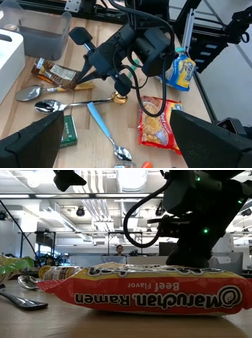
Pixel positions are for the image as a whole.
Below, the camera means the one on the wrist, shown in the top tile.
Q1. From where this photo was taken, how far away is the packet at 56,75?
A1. 0.432 m

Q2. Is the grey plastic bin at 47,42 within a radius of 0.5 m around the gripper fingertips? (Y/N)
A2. Y

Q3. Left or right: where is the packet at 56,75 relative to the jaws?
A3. left

